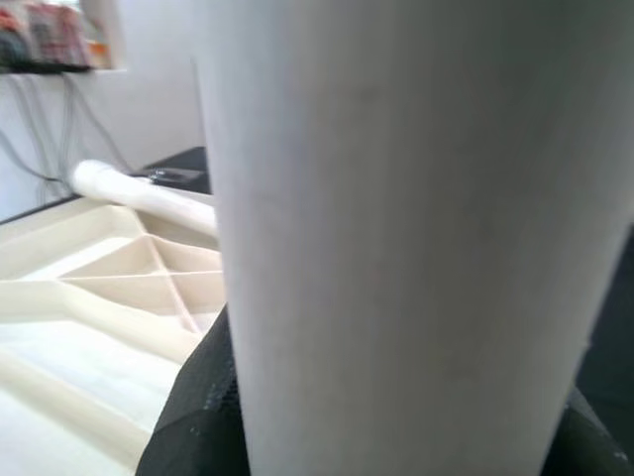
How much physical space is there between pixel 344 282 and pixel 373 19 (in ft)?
0.097

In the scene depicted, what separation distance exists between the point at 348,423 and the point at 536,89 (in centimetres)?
4.9

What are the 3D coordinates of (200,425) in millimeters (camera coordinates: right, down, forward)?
(-17, 28, 58)

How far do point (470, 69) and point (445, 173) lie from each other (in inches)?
0.41

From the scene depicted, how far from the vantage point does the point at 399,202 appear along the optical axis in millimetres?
45

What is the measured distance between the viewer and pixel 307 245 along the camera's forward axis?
0.051 meters

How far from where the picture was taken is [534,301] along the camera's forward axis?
0.049m

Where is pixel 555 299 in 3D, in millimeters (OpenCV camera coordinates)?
(30, 8, 50)

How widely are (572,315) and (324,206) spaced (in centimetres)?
3.6

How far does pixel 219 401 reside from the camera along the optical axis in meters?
0.062

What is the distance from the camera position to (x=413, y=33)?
0.126 feet

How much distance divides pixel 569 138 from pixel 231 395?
0.058 m

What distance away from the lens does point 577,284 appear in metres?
0.050

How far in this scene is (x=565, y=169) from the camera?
4.3 centimetres

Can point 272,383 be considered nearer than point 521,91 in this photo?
No

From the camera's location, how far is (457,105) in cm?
4.0

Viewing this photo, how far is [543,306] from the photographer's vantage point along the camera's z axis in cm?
5.0

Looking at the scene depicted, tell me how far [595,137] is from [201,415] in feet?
0.204

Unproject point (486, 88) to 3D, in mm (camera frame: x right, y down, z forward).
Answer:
(17, -15, 39)
